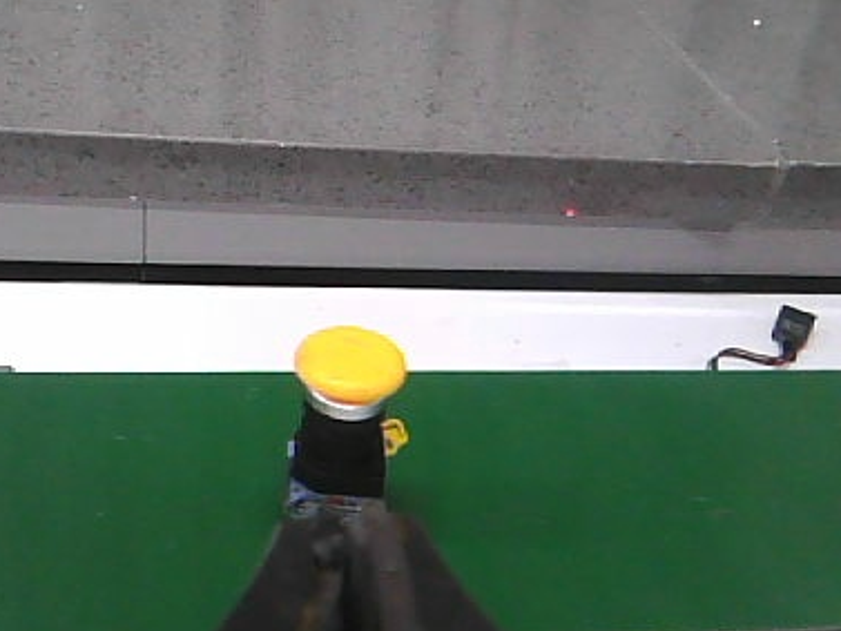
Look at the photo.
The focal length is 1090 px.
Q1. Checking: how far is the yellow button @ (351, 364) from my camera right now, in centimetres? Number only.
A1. 36.0

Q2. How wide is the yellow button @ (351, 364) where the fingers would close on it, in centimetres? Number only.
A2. 3.6

